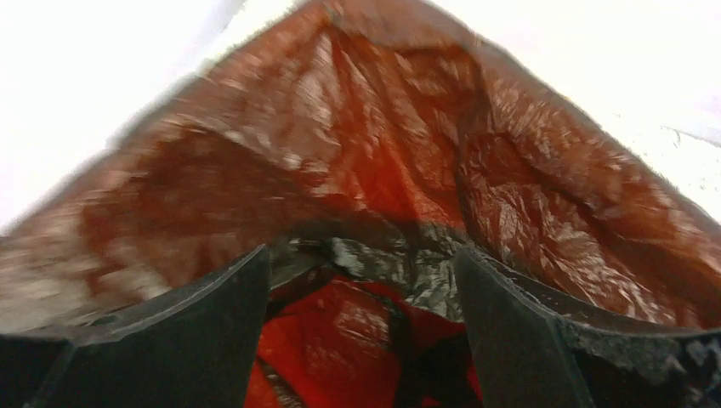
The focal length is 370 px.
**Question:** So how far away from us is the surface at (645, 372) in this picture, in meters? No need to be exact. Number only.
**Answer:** 0.05

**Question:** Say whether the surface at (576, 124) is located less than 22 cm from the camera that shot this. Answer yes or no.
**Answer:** Yes

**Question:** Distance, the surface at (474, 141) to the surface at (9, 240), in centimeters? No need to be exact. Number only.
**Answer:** 22

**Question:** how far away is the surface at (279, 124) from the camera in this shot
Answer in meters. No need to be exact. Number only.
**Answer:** 0.19

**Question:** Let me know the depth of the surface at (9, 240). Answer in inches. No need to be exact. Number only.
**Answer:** 6

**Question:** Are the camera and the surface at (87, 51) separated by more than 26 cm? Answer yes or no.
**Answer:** Yes

